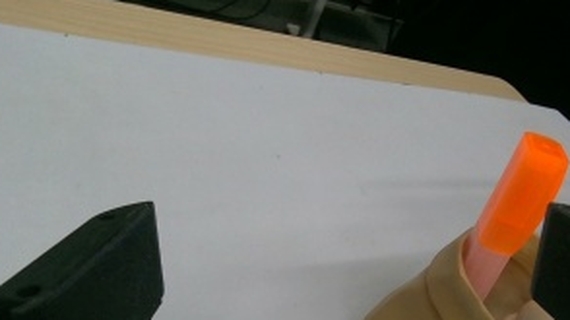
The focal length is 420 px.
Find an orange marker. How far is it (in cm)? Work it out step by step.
Pixel: (530, 183)
Edges: (473, 285), (553, 141)
Span in pixels = √((553 - 473)² + (285 - 141)²) = 165 px
Physical span ≈ 5.9 cm
Depth = focal length × physical span / span in pixels = 420 × 5.9 / 165 = 15.0 cm
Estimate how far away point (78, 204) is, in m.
0.20
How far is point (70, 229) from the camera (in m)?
0.19
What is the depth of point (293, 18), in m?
1.91
